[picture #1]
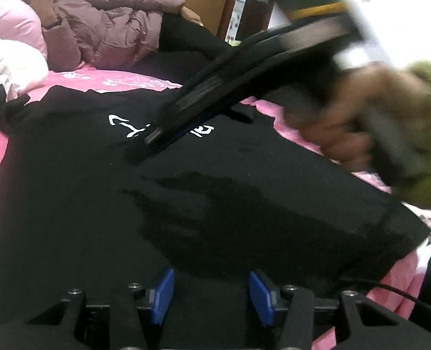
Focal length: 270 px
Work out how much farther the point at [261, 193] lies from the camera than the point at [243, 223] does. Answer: 5.4 centimetres.
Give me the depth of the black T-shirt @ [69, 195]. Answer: 20.2 centimetres.
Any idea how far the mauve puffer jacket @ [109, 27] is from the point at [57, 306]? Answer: 99.3 centimetres.
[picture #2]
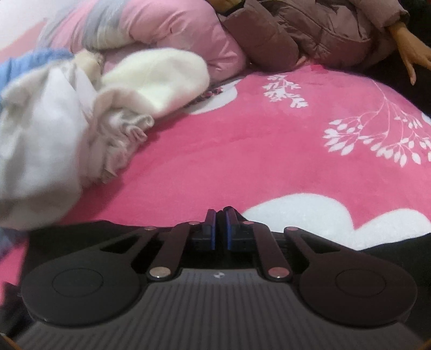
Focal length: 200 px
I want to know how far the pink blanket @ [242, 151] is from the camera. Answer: 21.3 centimetres.
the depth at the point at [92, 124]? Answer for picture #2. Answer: 17.9 centimetres.
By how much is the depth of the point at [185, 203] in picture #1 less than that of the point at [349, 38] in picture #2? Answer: 4.7 centimetres.
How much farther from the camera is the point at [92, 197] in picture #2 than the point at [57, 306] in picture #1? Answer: 15.3 centimetres.
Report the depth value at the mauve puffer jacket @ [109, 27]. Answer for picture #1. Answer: 81.9 centimetres.
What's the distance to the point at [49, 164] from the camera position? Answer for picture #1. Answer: 23.4 centimetres.
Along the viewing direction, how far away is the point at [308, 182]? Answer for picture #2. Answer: 15.9 centimetres.
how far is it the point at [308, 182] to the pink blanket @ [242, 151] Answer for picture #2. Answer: 8.0 centimetres.
